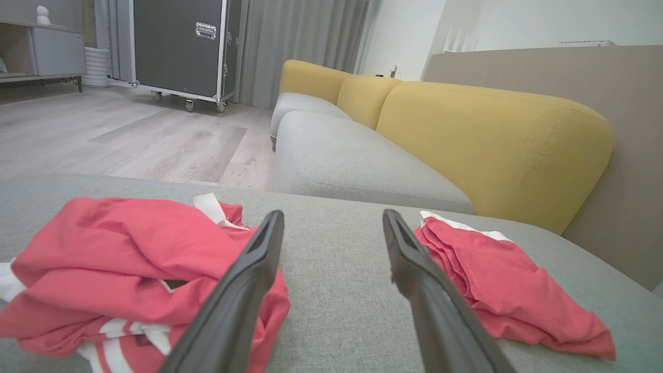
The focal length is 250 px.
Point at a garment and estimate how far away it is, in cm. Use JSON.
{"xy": [100, 307], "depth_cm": 12.8}
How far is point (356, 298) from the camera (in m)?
0.241
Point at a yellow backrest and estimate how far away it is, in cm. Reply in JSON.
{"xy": [516, 144], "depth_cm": 71.4}
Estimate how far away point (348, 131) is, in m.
1.108
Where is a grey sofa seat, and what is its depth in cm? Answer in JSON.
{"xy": [346, 333], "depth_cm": 20.7}
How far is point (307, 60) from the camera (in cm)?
320.6
